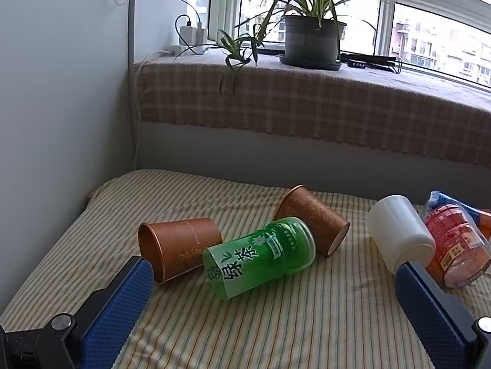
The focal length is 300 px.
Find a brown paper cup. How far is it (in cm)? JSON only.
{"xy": [173, 245], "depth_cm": 28.8}
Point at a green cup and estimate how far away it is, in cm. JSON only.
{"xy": [240, 264], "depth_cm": 27.9}
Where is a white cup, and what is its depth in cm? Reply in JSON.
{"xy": [401, 237], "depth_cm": 32.4}
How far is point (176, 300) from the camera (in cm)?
28.6
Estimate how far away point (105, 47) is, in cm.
46.1
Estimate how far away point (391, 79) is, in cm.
62.3
